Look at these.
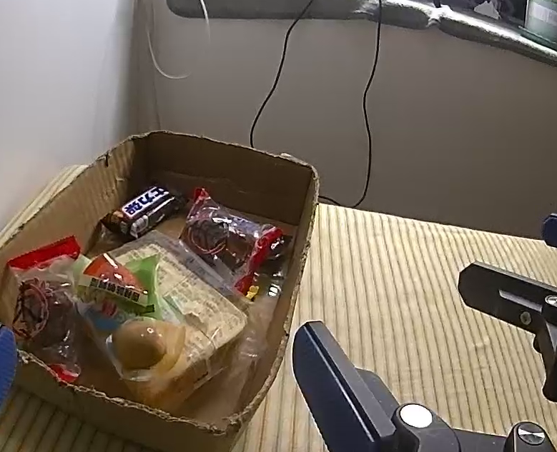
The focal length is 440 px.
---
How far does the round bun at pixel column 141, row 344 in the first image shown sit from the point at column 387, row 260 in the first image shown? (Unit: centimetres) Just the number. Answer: 24.9
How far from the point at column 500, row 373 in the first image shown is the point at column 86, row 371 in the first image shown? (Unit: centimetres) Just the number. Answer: 30.0
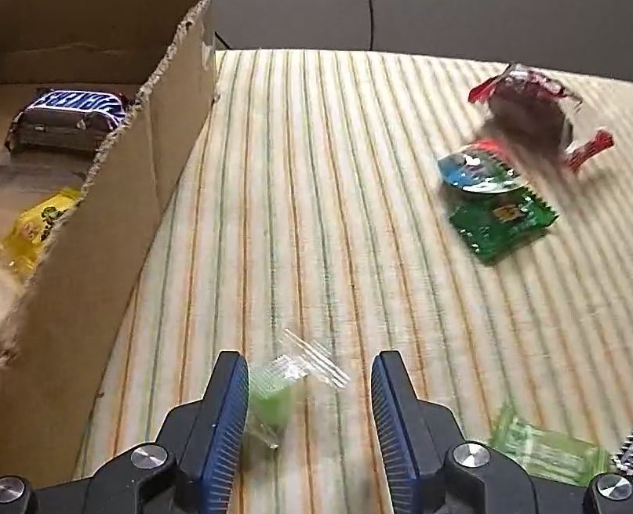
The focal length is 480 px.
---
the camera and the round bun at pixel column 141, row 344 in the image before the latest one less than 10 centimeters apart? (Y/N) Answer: N
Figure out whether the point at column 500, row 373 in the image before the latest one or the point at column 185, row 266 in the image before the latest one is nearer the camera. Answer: point at column 185, row 266 in the image before the latest one
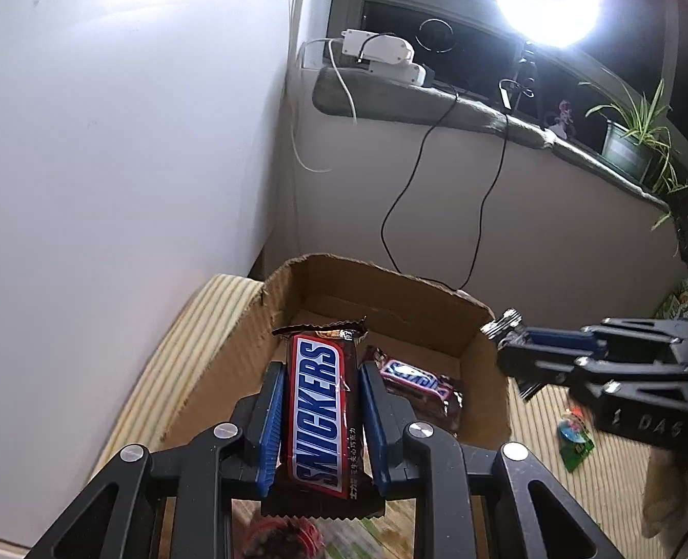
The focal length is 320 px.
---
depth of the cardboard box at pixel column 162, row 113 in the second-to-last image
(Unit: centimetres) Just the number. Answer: 14.7
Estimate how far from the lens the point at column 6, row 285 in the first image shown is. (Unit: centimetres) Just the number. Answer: 23.1
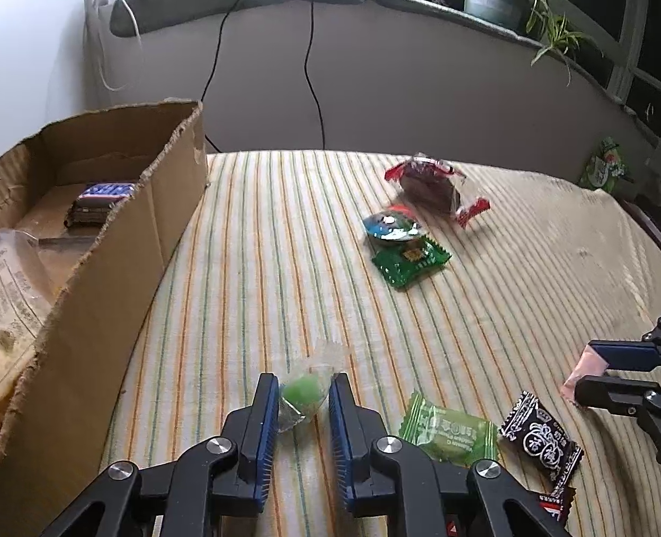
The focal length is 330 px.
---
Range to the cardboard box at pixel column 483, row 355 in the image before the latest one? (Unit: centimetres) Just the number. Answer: 21.9
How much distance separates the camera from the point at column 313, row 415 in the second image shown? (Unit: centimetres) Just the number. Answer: 13.6
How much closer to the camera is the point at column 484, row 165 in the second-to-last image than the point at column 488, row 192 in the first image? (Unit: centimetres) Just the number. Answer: 29.7
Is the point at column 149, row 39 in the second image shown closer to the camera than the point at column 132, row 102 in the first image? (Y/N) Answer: Y
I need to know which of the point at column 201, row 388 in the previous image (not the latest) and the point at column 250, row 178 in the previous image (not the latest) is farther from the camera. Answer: point at column 250, row 178 in the previous image (not the latest)
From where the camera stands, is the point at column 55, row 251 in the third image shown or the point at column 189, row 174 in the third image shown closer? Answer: point at column 55, row 251 in the third image shown
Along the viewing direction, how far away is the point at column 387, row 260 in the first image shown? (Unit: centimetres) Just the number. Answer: 39.1
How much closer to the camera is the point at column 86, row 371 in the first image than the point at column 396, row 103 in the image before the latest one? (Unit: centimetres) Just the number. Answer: 24.0
